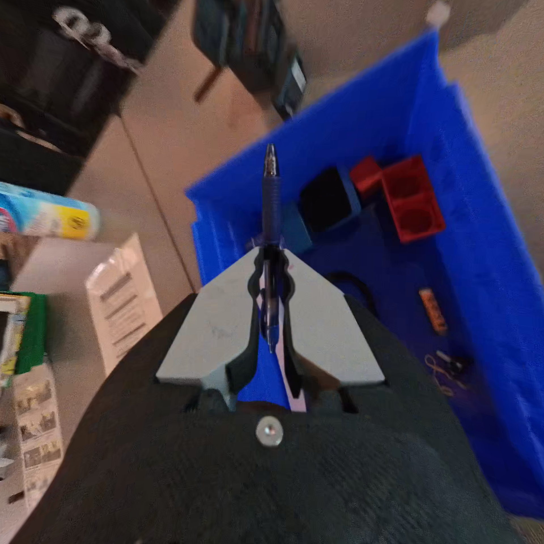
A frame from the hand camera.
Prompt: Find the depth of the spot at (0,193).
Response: About 367 mm

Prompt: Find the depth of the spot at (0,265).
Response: About 2826 mm

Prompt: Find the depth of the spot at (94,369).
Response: About 495 mm

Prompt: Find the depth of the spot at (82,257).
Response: About 527 mm

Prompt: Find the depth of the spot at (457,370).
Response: About 187 mm

